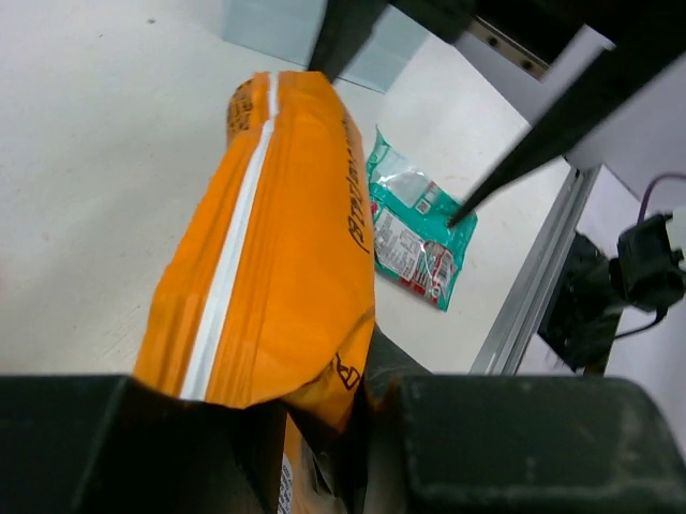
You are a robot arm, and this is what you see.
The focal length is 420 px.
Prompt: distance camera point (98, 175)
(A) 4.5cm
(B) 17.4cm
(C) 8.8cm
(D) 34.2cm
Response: D

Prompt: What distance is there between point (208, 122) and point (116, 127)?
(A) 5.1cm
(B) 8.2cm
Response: B

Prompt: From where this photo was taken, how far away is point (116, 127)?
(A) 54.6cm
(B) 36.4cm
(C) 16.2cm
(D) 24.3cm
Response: B

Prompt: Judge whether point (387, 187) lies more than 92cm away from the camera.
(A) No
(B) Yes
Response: A

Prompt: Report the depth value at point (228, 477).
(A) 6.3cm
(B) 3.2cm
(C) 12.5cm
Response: A

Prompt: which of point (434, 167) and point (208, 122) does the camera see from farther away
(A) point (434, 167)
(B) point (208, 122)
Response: A

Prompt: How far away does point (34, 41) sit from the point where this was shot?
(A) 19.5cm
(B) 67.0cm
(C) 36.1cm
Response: C

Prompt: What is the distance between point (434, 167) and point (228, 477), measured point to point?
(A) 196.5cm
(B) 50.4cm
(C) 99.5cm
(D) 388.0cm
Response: B

